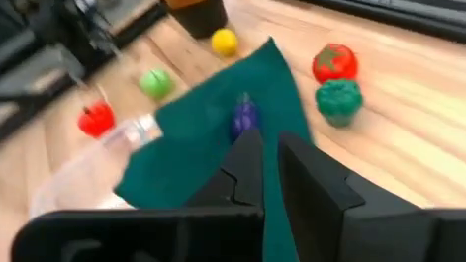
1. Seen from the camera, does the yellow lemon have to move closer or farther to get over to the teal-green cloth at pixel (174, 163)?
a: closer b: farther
a
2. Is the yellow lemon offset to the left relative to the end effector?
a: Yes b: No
a
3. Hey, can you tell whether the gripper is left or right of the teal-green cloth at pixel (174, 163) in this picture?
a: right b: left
a
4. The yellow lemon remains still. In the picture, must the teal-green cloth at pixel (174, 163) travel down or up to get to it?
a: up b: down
a
